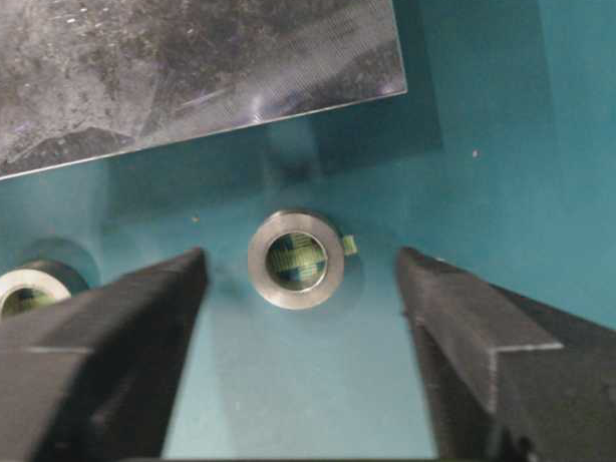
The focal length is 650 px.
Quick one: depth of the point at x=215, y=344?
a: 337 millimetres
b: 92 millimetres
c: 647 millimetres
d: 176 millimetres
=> d
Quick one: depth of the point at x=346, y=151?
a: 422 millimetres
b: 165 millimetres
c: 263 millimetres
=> b
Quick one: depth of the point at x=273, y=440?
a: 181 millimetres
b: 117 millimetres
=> a
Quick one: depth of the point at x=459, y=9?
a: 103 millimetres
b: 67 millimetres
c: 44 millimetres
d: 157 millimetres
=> d
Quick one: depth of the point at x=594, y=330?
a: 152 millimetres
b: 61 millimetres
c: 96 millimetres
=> c
